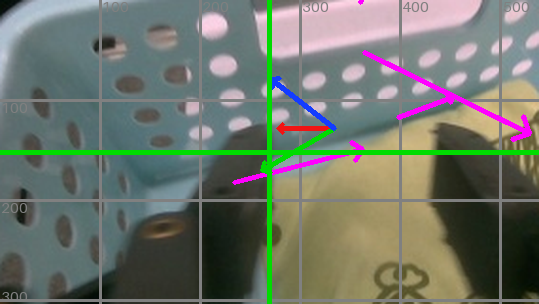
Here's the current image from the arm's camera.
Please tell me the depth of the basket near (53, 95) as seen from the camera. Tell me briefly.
Close to 12.0 centimeters.
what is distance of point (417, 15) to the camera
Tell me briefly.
That's 21.2 centimeters.
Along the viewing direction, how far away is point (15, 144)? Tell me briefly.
Looks like 10.0 centimeters.
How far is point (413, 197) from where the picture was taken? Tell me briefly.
13.5 centimeters.
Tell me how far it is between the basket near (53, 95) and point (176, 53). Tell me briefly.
Estimated: 3.6 centimeters.
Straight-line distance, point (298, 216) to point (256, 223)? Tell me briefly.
It's about 4.9 centimeters.
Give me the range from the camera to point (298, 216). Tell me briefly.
Maybe 13.2 centimeters.
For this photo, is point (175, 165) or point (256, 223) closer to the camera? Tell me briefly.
The nearer one is point (256, 223).
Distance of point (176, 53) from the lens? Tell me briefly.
About 12.9 centimeters from the camera.
